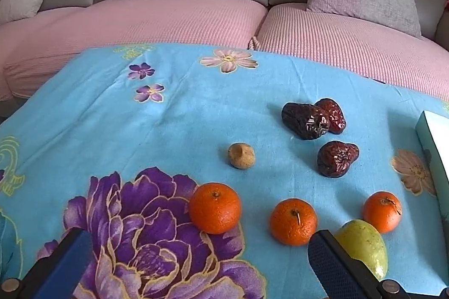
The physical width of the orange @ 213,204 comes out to 3.8 centimetres.
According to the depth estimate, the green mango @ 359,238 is 14.7 centimetres from the camera.
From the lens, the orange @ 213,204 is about 17.8 centimetres away.
